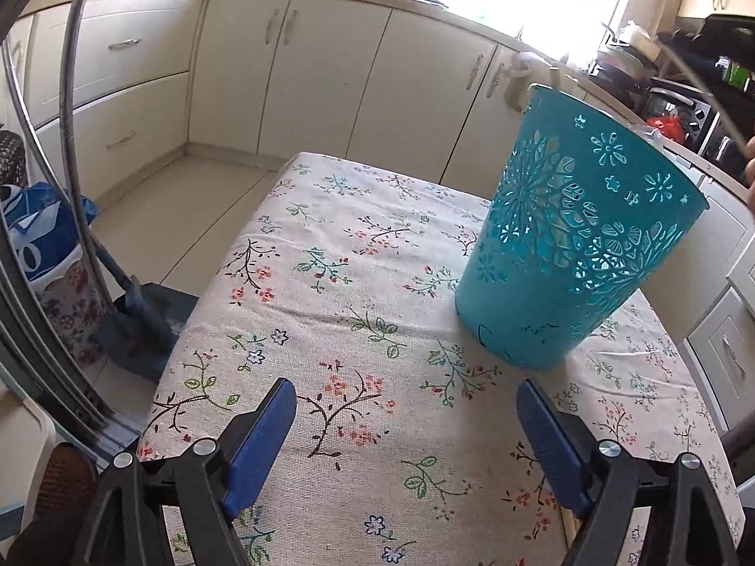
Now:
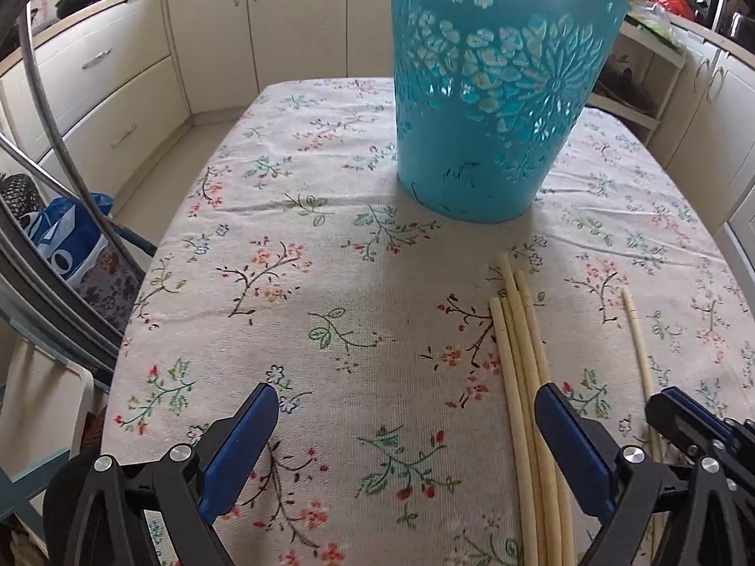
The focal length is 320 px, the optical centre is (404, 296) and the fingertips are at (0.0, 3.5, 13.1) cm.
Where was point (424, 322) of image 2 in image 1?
[501, 468]
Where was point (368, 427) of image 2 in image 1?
out of view
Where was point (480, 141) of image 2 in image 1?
[569, 309]
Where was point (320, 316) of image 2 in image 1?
[413, 465]
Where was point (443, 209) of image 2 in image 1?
[504, 355]
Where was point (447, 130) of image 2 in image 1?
[545, 294]
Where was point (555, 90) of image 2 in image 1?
[638, 277]
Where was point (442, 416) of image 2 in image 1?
[522, 547]
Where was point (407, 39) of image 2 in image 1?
[539, 196]
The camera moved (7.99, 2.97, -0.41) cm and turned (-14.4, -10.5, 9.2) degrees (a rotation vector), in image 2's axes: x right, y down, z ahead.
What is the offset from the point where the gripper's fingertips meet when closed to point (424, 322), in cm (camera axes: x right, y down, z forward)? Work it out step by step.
In image 1: (501, 468)
Lens distortion: too large to triangulate
Depth ≈ 15.3 cm
Right of the camera = (x - centre x) × depth / focal length = (424 - 404) × 15.3 / 320 = 1.0 cm
Down from the camera = (y - centre y) × depth / focal length = (322 - 296) × 15.3 / 320 = 1.2 cm
Offset = (right, down, depth) - fingertips = (1.0, 1.2, 15.3) - (0.0, 3.5, 13.1) = (1.0, -2.3, 2.2) cm
If I closed now, would that point be between the fingertips? no
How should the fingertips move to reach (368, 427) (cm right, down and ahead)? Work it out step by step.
In image 1: out of view, so can't triangulate
Depth ≈ 12.2 cm
Right of the camera ≈ -1.5 cm
Down from the camera ≈ 5.3 cm
Offset = (right, down, depth) - fingertips = (-1.5, 5.3, 12.2) - (0.0, 3.5, 13.1) = (-1.5, 1.8, -0.9) cm
If I closed now, would that point be between the fingertips? maybe
